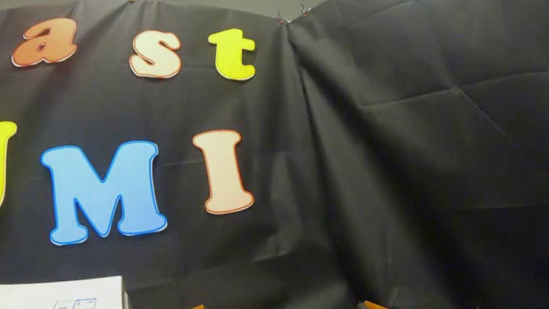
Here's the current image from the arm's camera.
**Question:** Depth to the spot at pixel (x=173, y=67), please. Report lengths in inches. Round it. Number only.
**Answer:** 35

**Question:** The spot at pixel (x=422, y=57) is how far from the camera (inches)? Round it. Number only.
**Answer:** 27

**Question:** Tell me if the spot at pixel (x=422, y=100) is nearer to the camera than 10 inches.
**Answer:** Nope

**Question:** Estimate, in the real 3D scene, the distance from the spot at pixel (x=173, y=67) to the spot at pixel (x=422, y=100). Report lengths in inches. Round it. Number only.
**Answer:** 31

